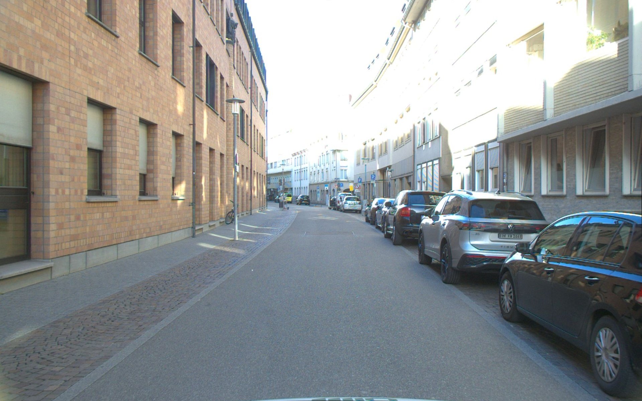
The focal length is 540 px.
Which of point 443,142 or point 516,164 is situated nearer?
point 516,164

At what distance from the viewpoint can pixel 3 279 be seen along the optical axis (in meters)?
8.55

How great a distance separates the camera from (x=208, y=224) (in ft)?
75.1

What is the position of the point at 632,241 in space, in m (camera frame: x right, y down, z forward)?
(2.60, 0.36, 4.59)

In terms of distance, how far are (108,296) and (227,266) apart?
3.35 m

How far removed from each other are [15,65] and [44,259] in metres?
3.35

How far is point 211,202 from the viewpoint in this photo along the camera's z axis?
24.9 metres

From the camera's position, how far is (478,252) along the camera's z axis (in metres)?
8.99

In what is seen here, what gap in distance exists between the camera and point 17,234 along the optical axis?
9987 millimetres

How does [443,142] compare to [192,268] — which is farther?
[443,142]

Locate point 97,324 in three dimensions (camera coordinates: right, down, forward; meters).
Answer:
(-2.85, 1.52, 6.72)

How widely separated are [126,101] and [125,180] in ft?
6.18

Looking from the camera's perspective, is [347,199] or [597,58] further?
[347,199]

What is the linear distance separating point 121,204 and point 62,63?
3.85 meters

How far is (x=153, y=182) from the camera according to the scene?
16.0 m

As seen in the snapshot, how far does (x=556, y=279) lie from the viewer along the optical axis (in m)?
5.59

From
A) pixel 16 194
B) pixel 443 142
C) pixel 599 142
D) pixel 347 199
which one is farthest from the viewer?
pixel 347 199

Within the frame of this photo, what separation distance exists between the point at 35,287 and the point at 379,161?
43.9m

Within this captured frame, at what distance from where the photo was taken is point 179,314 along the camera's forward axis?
709cm

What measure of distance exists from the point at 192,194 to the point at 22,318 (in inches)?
508

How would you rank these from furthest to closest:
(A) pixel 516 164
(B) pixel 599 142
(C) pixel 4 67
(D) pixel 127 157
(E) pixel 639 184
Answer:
(A) pixel 516 164 > (D) pixel 127 157 > (B) pixel 599 142 > (E) pixel 639 184 > (C) pixel 4 67

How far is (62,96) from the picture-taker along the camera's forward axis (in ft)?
34.0

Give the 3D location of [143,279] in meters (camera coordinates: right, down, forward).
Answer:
(-3.50, 1.50, 10.33)
